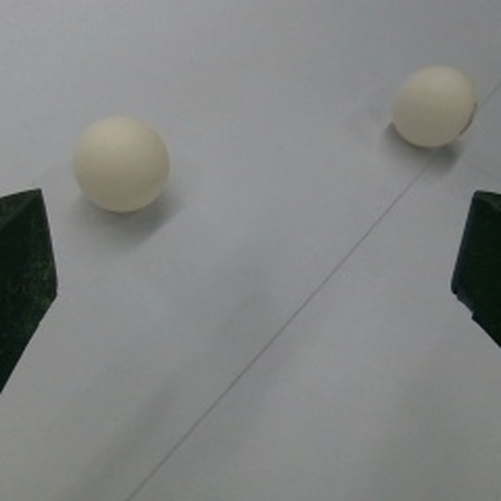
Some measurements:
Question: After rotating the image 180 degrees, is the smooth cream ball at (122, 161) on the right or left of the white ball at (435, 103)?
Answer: Right

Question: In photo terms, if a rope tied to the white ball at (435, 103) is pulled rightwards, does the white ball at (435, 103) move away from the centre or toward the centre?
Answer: Away from the centre

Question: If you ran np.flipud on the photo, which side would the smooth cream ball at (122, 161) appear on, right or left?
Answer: Left

